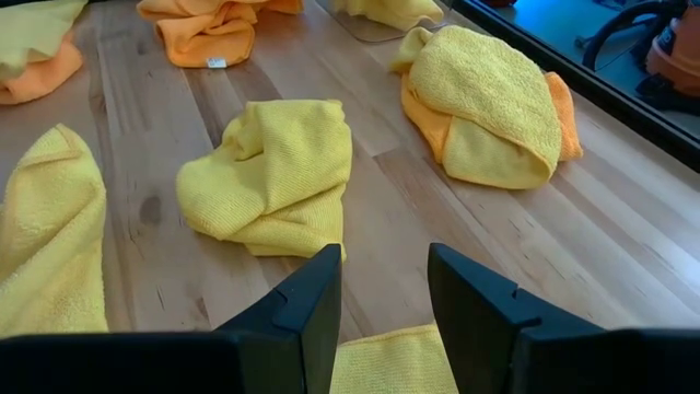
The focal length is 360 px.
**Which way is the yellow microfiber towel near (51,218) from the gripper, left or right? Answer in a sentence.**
Relative to the gripper, the yellow microfiber towel near (51,218) is on the left.

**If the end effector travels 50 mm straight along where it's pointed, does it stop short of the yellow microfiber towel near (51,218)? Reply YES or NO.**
YES

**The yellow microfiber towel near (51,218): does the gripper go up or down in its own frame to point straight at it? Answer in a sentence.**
To aim directly at the yellow microfiber towel near (51,218), the end effector must shift, in its own frame, down.

